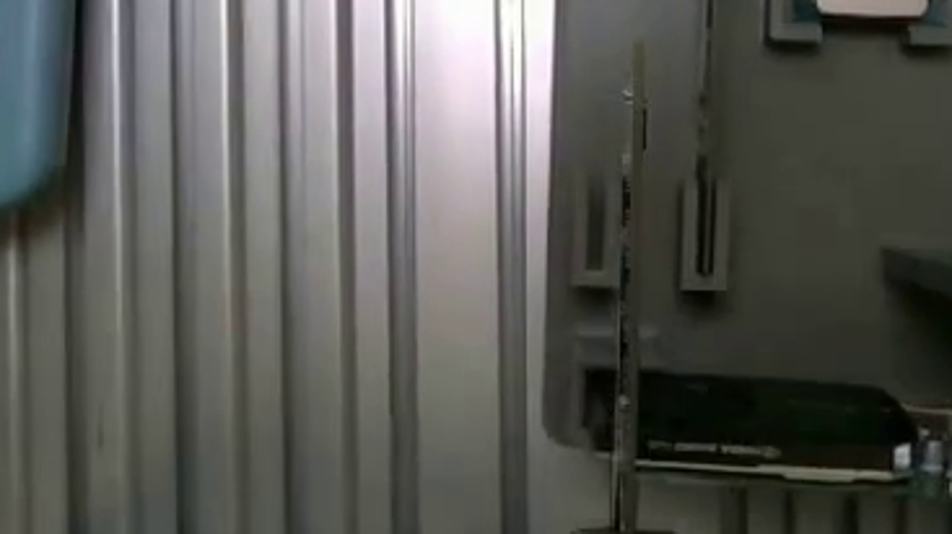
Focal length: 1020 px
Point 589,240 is 2.5cm above the work surface.
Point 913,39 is 2.0cm above the work surface.
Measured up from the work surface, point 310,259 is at 0.0cm.
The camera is 36.7cm above the work surface.
